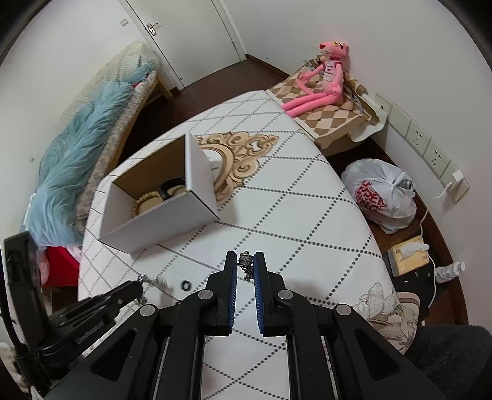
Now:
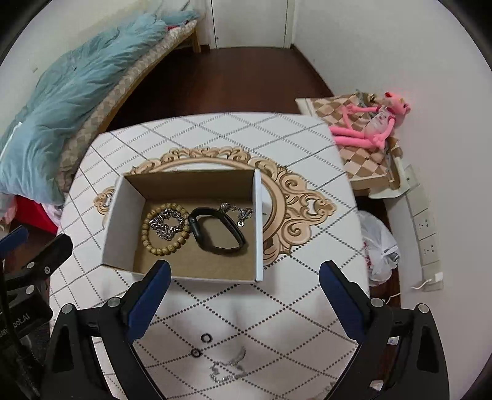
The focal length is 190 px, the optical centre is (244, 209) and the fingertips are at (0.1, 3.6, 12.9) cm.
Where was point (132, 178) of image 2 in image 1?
[117, 181]
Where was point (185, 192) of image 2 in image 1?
[155, 177]
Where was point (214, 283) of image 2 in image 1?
[187, 233]
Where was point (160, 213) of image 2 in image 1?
[144, 201]
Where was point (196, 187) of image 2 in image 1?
[159, 169]
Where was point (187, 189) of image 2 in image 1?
[154, 174]
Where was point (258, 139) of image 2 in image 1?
[207, 126]
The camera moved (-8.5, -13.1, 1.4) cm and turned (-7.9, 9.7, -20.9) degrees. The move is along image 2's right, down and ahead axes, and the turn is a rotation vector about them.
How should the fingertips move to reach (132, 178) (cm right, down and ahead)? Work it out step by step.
Same point in image 1: (117, 181)
Lens distortion: too large to triangulate
Depth ≈ 21.6 cm
Right of the camera ≈ -14.8 cm
Down from the camera ≈ -4.1 cm
From the fingertips = (right, down, depth) − fingertips = (-14.8, -4.1, 21.6) − (0.1, 3.6, 12.9) = (-14.9, -7.7, 8.7) cm
Between the fingers? no
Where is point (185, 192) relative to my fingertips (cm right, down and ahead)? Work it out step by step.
Same point in image 1: (155, 177)
Lens distortion: too large to triangulate
Depth ≈ 25.0 cm
Right of the camera ≈ -8.0 cm
Down from the camera ≈ -2.2 cm
From the fingertips = (right, down, depth) − fingertips = (-8.0, -2.2, 25.0) − (0.1, 3.6, 12.9) = (-8.1, -5.8, 12.1) cm
Between the fingers? no
